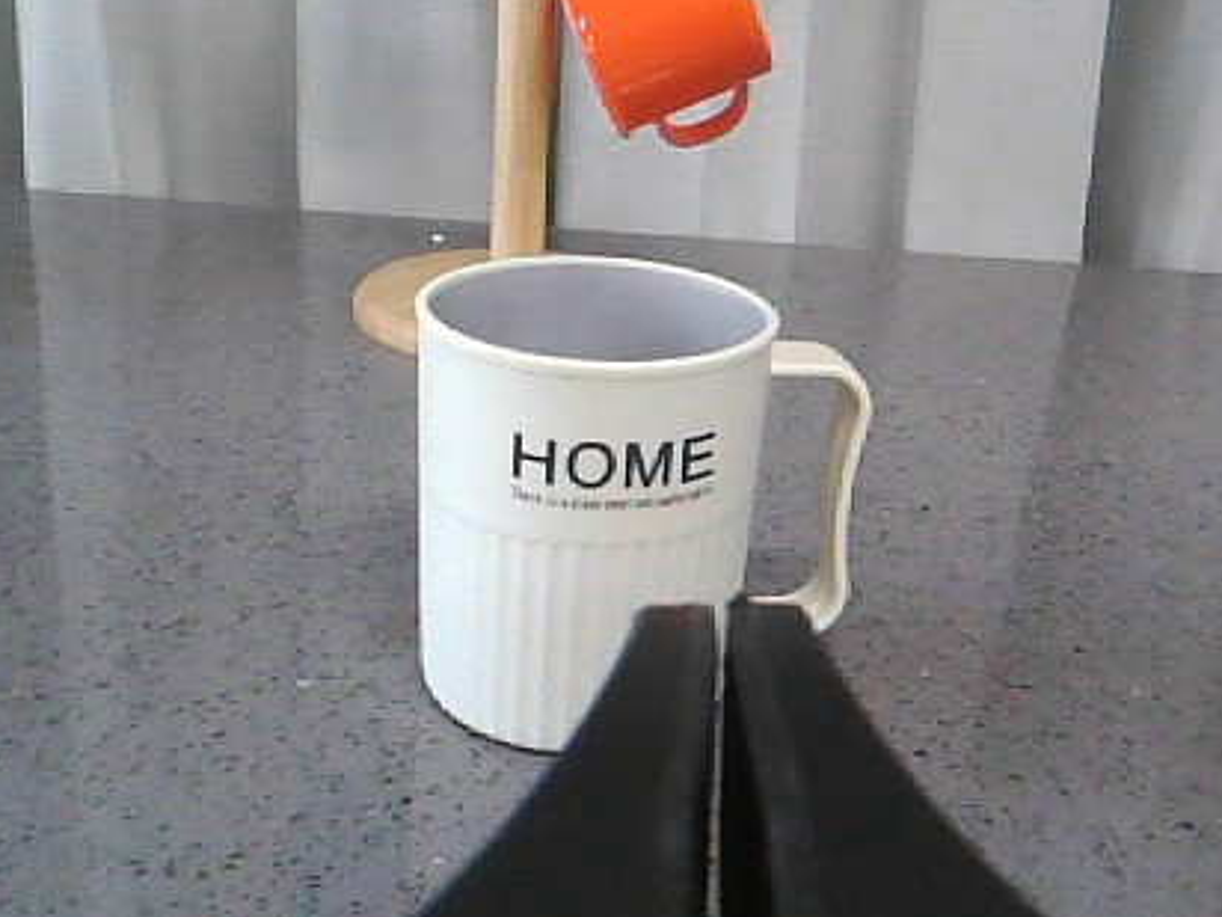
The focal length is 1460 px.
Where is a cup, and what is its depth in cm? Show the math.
Pixel: (659, 7)
Edges: (587, 67), (754, 7)
Size in the image = sqrt((754 - 587)^2 + (67 - 7)^2) = 177 px
Physical size ≈ 6.9 cm
Distance from the camera = focal length * physical size / size in the image = 1460 * 6.9 / 177 = 56.9 cm
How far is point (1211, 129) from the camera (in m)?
0.756
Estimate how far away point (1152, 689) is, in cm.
38.1
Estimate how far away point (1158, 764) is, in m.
0.350
